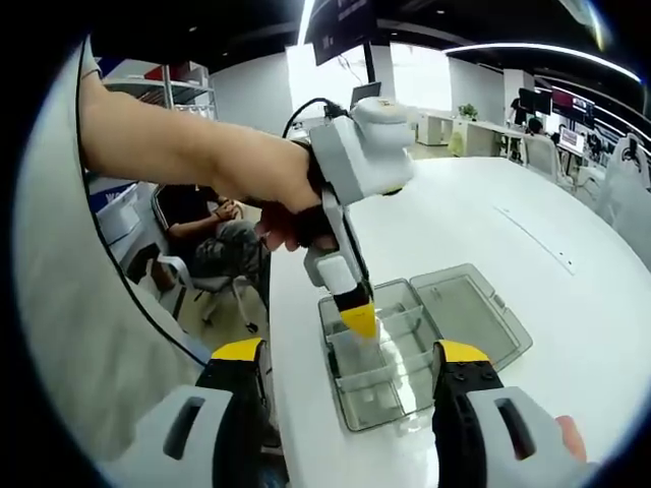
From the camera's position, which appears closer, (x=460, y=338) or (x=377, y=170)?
(x=377, y=170)

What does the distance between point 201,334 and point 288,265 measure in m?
1.204

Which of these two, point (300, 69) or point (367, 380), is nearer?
point (367, 380)

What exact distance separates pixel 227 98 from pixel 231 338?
3.963 metres

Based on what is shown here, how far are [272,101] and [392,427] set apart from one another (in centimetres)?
421.6

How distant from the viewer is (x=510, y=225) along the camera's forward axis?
1.333 feet

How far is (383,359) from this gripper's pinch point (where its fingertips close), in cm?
13.4

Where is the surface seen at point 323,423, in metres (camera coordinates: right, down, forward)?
(-0.020, 0.188, 0.173)

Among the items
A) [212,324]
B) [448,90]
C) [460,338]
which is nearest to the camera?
[460,338]

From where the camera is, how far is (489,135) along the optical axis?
281.8cm

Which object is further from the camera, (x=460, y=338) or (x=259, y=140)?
(x=460, y=338)

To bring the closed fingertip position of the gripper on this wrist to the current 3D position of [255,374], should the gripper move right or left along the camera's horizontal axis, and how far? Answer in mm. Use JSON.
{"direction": "left", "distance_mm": 48}

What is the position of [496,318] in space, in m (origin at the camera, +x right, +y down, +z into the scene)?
(0.210, 0.096, 0.225)

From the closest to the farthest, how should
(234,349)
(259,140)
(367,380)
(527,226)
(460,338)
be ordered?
1. (234,349)
2. (259,140)
3. (367,380)
4. (460,338)
5. (527,226)

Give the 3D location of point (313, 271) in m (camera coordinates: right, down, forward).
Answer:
(-0.023, 0.019, 0.169)

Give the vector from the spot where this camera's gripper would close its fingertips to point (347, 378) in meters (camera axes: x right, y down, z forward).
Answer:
(-0.007, 0.066, 0.045)

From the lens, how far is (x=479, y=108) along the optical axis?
342.8 cm

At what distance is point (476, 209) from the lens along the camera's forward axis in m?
0.471

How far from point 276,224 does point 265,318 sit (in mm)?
1192

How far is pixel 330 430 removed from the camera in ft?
0.542

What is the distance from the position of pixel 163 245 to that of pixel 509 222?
4.634 feet

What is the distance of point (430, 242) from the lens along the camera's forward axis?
392mm

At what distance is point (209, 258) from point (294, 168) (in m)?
0.930

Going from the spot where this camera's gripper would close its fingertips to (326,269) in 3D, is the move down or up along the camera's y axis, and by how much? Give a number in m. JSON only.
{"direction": "up", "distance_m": 0.040}

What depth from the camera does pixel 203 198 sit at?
3.342 feet

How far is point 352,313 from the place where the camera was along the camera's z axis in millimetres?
176

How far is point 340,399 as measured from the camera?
165 millimetres
